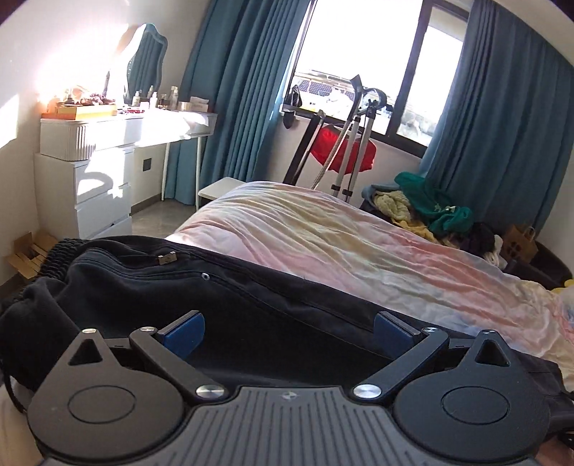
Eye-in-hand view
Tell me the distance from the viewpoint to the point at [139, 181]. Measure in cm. About 167.3 centimetres.
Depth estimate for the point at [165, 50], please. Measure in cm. About 122.5 centimetres.
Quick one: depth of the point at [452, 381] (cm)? About 5.7 centimetres.
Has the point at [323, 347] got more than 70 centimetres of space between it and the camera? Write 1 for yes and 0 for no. 0
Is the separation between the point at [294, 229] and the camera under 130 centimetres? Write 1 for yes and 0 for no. 1
